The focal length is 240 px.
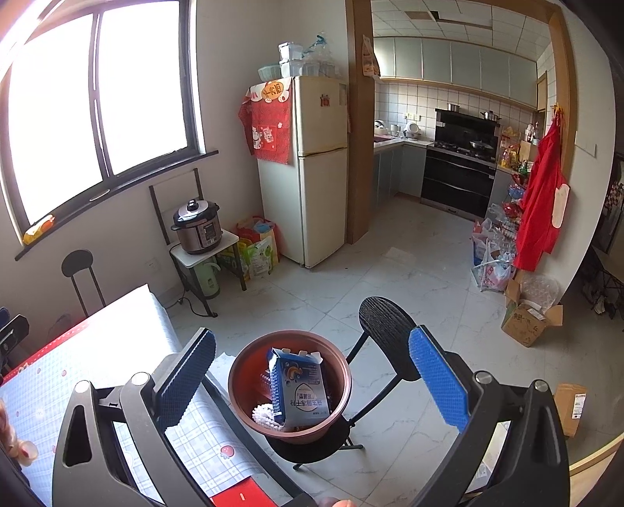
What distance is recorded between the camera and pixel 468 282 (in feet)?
5.352

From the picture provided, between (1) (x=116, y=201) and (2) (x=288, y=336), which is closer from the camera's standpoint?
(2) (x=288, y=336)

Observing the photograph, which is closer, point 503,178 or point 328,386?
point 328,386

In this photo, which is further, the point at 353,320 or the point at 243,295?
the point at 243,295

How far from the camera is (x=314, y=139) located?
1.334 m

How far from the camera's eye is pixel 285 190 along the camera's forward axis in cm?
156.2

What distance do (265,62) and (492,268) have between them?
236.6 cm

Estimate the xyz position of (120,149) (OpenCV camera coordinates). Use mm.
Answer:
(-1204, -694, 1039)

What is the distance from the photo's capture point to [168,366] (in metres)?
0.079

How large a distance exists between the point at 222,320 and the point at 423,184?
2.746m

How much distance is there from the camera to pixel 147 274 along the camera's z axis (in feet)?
4.528

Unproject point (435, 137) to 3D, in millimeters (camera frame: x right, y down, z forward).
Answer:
(1701, -1664, 2657)

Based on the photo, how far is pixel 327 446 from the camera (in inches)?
20.01

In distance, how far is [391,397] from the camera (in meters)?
0.989

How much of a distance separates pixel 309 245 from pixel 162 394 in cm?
164.4

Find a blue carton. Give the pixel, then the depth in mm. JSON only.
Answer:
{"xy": [298, 386], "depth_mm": 431}

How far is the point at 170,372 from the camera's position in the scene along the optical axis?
0.243 feet

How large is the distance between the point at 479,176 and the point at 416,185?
0.871m
